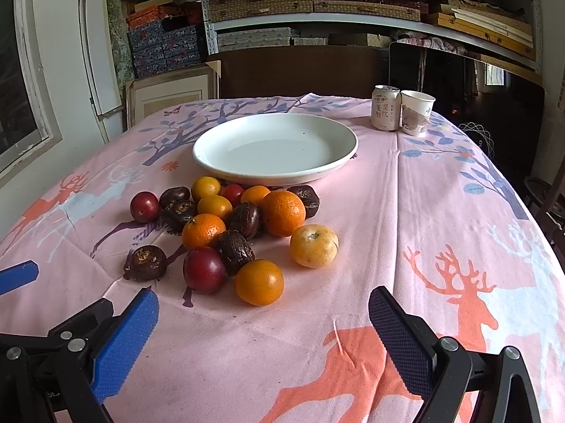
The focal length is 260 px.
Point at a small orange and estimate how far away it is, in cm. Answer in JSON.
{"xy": [259, 282], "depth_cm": 19.0}
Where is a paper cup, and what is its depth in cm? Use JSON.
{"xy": [417, 104], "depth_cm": 40.4}
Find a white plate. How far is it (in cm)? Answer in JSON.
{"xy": [269, 148], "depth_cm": 42.6}
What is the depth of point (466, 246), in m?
0.22
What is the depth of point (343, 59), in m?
1.04
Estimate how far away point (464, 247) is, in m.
0.22
